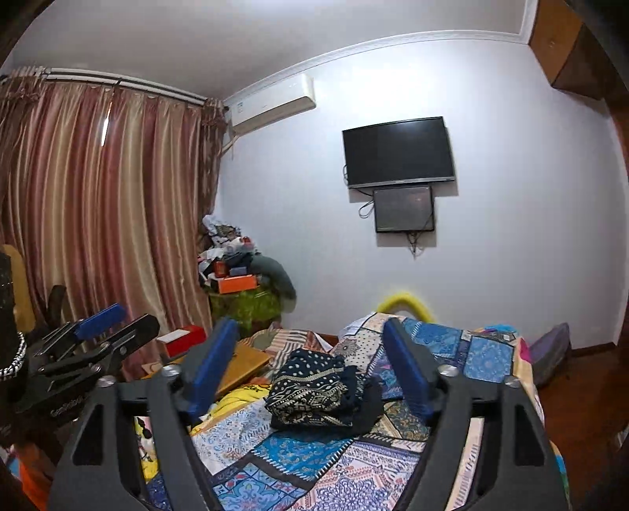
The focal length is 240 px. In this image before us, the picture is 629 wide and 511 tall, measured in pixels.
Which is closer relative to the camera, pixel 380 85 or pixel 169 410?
pixel 169 410

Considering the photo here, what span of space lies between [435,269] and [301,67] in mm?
1945

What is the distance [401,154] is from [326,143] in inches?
23.07

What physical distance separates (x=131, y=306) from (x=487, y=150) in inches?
102.53

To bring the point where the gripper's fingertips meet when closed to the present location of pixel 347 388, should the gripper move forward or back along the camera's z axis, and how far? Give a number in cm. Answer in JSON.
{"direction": "forward", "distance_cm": 40.9}

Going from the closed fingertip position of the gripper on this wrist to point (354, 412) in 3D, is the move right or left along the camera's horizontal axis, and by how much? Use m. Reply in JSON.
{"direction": "right", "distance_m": 0.109}

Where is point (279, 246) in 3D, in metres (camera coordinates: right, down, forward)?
(-0.227, -0.119, 2.000)

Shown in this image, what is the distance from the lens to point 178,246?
1.740 metres

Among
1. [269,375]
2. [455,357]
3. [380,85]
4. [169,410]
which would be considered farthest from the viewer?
[380,85]

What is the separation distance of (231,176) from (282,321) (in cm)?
145.3

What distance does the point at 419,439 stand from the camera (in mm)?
371

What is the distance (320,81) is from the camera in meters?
1.598

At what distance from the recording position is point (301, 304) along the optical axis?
1.980 metres

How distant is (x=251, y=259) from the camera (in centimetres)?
176.4

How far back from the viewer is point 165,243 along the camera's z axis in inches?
65.12

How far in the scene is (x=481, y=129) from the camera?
3.635 feet

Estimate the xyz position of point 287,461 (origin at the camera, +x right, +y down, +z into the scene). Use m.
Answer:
(-0.045, 0.459, 0.413)

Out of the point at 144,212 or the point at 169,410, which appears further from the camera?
the point at 144,212

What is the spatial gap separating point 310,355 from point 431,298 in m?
1.150

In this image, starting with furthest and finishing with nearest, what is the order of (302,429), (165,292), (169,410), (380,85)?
1. (165,292)
2. (380,85)
3. (302,429)
4. (169,410)

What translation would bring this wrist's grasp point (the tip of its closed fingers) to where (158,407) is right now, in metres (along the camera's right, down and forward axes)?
(-0.055, 0.017, -0.066)

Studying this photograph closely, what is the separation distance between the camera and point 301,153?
1.791 meters

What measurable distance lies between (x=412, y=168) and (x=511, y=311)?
46.12 inches

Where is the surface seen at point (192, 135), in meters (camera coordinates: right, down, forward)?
(-1.062, -1.167, 1.858)

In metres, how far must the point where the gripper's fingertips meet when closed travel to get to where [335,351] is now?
0.762

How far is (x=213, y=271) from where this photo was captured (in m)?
1.819

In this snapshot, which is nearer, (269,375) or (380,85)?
(269,375)
